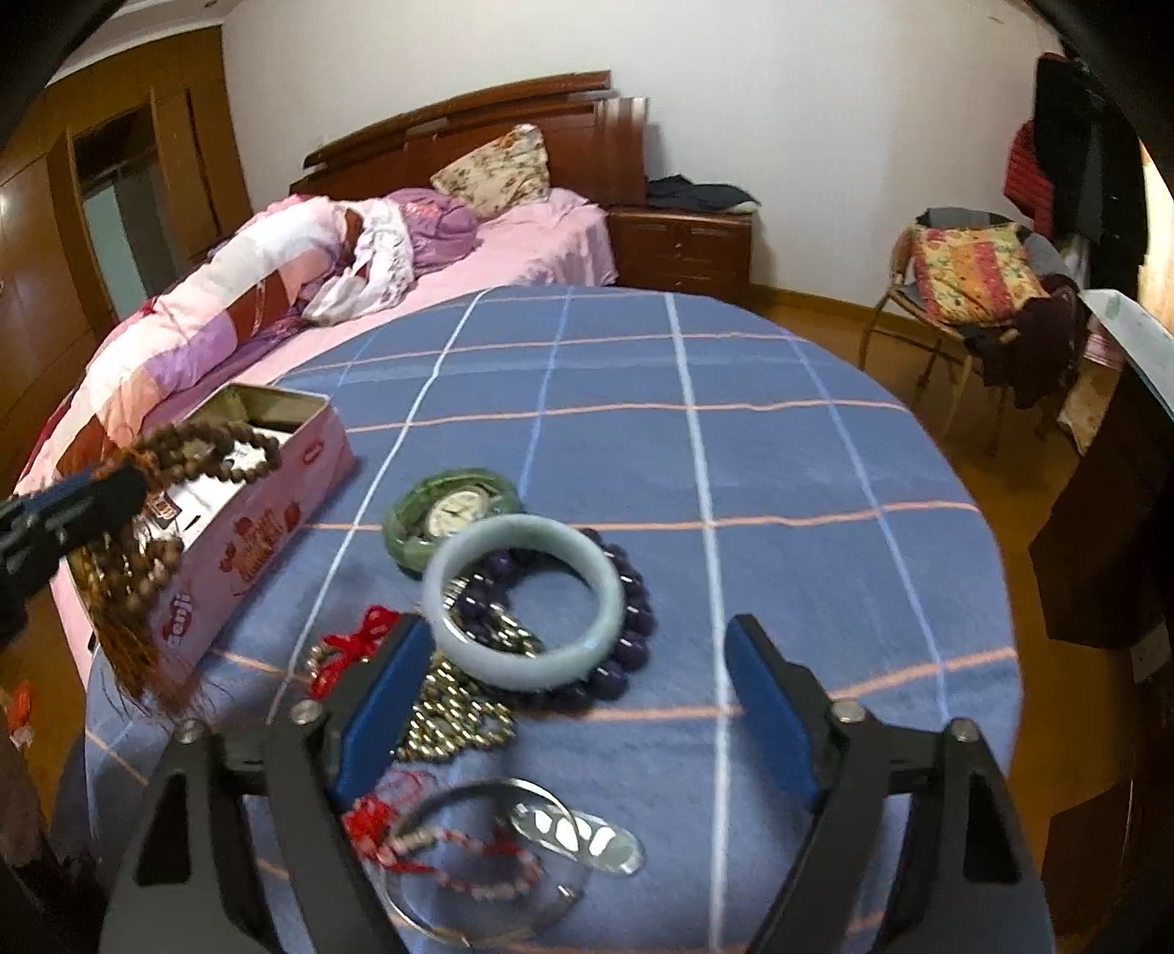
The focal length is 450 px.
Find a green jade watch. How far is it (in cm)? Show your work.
Pixel: (442, 505)
Opposite edges: (387, 548), (502, 477)
Size in the image = √((502 − 387)² + (548 − 477)²) = 135 px
Physical size ≈ 6.4 cm
Distance = focal length × physical size / size in the image = 450 × 6.4 / 135 = 21.3 cm
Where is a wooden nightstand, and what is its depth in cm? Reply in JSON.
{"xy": [666, 249], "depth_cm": 142.1}
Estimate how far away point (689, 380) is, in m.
0.28
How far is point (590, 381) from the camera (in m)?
0.29
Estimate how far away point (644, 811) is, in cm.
12.0
